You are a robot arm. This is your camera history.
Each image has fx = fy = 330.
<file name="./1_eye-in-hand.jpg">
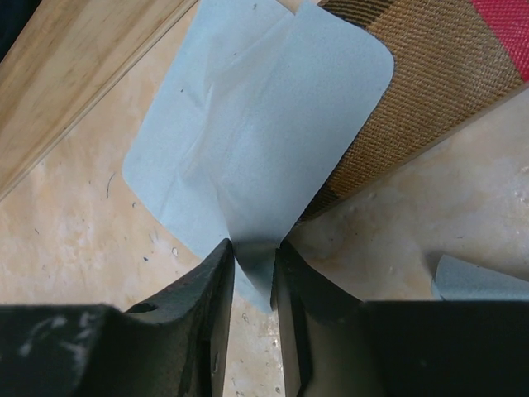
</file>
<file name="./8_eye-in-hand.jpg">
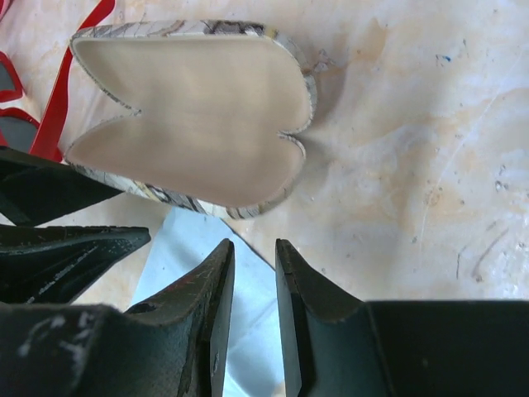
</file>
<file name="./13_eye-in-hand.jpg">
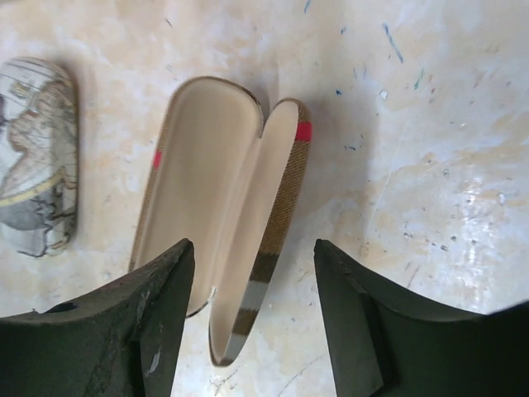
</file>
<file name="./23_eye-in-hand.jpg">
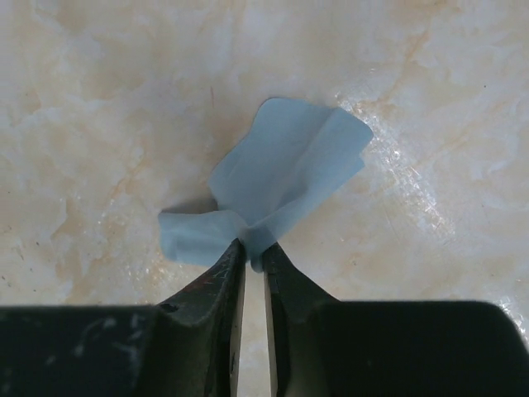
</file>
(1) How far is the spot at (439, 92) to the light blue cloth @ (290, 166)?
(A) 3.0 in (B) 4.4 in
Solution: (A)
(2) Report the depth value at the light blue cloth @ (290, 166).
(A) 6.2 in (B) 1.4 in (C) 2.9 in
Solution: (A)
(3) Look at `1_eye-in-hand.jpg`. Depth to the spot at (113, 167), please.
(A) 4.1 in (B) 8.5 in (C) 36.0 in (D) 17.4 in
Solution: (B)
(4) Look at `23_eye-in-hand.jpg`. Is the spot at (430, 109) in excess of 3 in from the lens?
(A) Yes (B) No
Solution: (A)
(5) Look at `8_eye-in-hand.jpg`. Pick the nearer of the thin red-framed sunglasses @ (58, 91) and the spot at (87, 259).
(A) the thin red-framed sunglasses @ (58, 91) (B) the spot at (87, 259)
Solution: (B)
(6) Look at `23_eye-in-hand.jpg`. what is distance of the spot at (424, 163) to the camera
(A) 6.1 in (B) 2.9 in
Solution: (A)
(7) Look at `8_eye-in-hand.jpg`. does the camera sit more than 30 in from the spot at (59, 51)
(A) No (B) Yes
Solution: (A)
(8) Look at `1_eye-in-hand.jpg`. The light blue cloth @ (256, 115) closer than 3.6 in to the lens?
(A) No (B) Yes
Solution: (A)
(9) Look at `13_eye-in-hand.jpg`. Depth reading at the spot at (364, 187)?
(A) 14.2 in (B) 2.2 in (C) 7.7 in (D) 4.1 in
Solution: (C)
